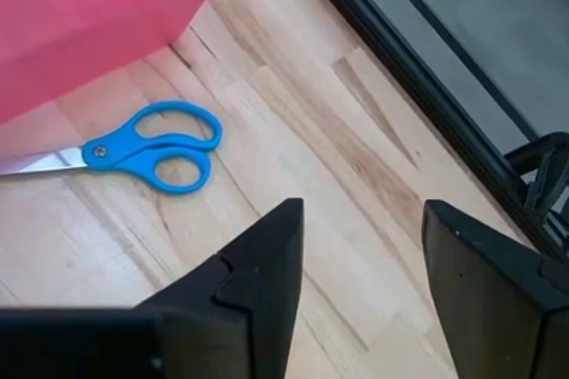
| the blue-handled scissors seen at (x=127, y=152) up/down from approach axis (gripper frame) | down by 1.6 inches |
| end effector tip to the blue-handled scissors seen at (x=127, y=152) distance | 7.3 inches |
